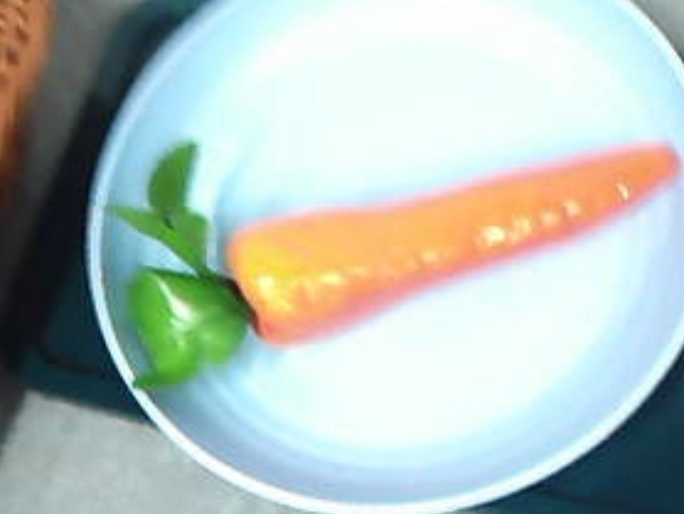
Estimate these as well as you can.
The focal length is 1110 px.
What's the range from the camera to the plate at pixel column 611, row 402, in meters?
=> about 0.317 meters
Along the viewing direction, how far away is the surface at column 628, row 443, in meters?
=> about 0.334 meters
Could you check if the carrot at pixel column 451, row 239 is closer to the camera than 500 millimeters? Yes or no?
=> yes
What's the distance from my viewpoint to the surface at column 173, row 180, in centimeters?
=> about 34.9 centimeters
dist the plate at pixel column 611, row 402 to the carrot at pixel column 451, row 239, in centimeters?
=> about 6.8 centimeters
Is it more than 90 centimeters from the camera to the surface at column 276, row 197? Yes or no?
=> no
